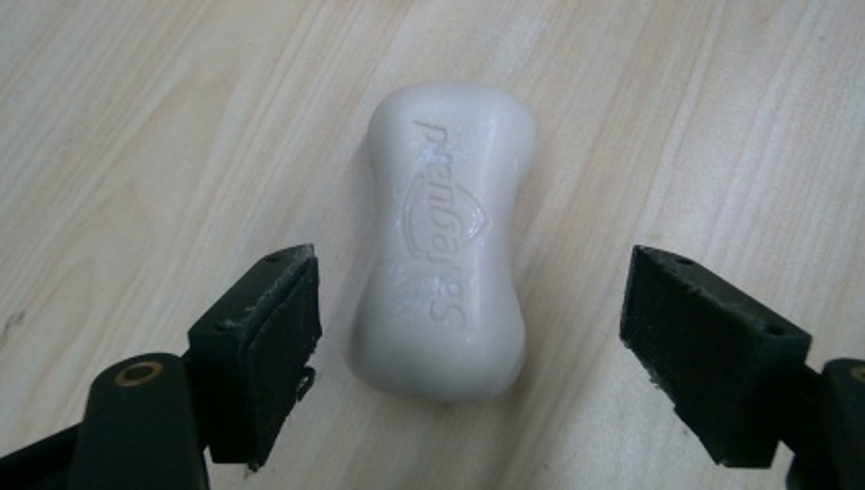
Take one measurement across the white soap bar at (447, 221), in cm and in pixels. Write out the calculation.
True span ≈ 8.7 cm
Edge pixels: (431, 398), (460, 85)
Apparent span = sqrt((460 - 431)^2 + (398 - 85)^2) = 314 px
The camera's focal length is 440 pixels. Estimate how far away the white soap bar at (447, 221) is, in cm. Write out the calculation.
Depth = focal length * true span / apparent span = 440 * 8.7 / 314 = 12.2 cm
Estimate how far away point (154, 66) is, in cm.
17.0
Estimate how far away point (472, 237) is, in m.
0.116
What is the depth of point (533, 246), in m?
0.143
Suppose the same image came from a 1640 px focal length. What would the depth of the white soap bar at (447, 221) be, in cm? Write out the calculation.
Depth = focal length * true span / apparent span = 1640 * 8.7 / 314 = 45.4 cm
